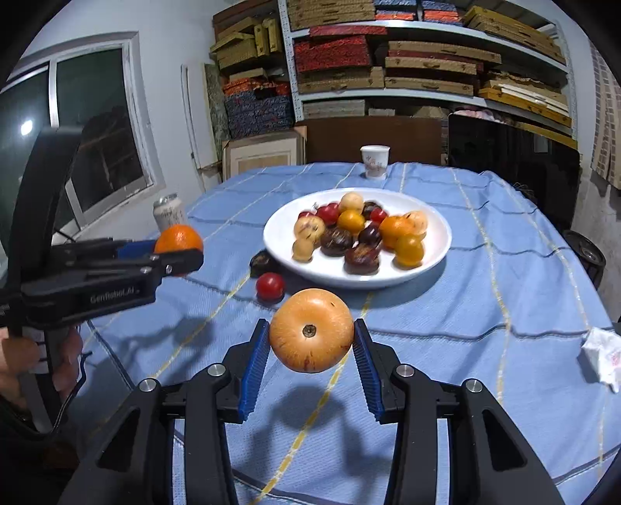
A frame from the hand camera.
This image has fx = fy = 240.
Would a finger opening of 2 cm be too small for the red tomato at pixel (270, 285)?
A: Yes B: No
A: Yes
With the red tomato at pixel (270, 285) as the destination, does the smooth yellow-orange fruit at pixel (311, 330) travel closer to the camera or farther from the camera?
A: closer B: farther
B: farther
